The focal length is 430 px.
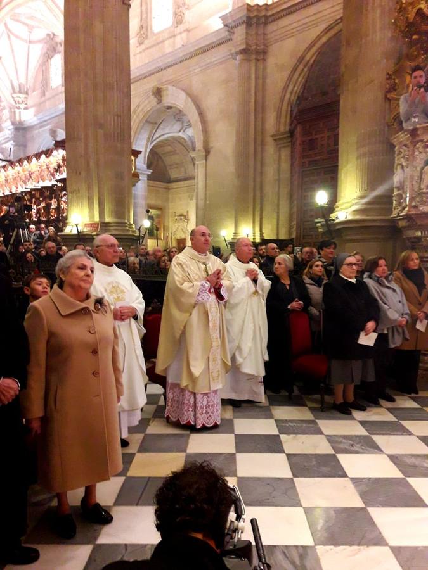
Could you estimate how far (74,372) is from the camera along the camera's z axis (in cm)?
252

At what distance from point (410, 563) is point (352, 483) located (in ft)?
2.85

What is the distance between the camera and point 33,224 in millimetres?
18125

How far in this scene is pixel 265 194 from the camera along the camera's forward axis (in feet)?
50.1

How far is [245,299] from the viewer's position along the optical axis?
199 inches

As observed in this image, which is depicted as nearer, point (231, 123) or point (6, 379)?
point (6, 379)

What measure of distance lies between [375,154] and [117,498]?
647 cm

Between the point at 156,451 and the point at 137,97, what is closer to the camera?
the point at 156,451

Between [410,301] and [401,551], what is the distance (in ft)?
11.4

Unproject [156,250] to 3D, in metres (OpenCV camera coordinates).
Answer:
(-1.26, -0.77, 9.62)

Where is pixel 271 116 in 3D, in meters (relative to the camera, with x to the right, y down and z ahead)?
(1.97, -5.82, 15.01)

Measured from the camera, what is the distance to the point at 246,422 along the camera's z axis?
453 centimetres

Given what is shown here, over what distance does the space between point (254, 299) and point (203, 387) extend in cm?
132

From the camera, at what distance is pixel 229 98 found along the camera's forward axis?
16.4 metres

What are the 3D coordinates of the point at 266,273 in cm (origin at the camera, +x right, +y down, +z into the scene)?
(94, -20, 774)

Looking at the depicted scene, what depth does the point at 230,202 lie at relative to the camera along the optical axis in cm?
1650

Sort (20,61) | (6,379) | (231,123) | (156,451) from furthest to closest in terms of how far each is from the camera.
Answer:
1. (20,61)
2. (231,123)
3. (156,451)
4. (6,379)

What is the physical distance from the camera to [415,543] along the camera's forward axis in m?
2.62

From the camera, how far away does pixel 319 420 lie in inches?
179

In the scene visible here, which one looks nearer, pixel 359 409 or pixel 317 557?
pixel 317 557

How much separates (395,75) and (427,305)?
3.94m

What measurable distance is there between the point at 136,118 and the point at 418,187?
55.8ft

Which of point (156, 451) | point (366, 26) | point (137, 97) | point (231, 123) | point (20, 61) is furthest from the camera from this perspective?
point (20, 61)
